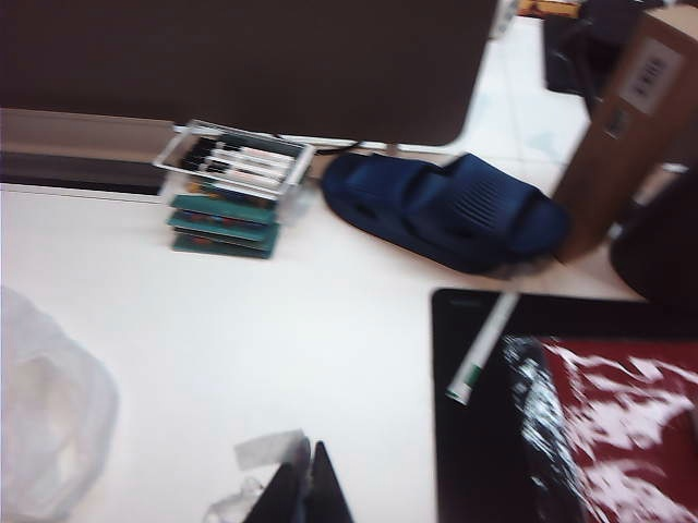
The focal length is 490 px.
If you measured straight from the spot at 580,228 to the bag at 43,435 with a ruler, what would you get in millimetres? Format: JSON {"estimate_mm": 601}
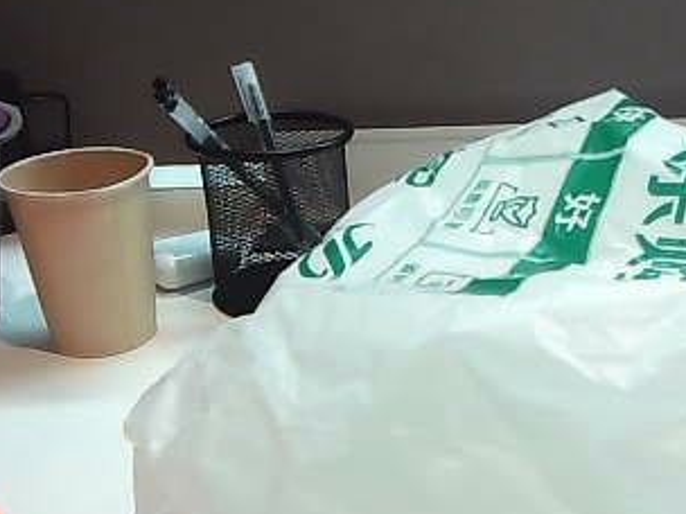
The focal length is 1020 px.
If you measured straight from the spot at 639,271 to the spot at 651,206 with a ruler, what would you get in millimetres? Format: JSON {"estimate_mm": 25}
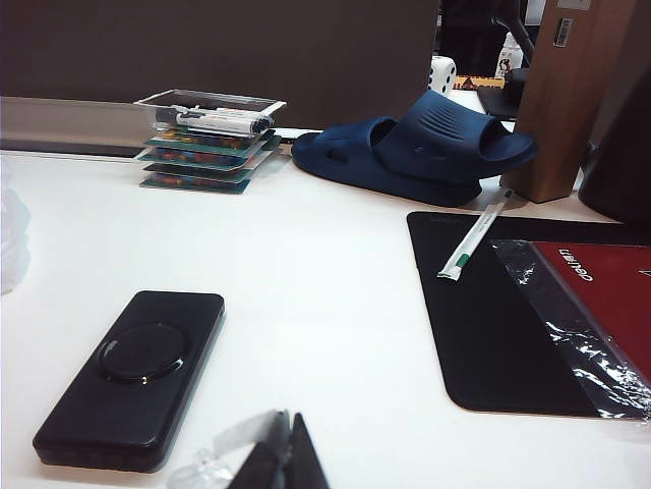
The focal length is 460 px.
If you measured straight from the black mat at 498,317 to the spot at 47,41 with a ruler, what would you get in millimetres? Format: JSON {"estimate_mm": 756}
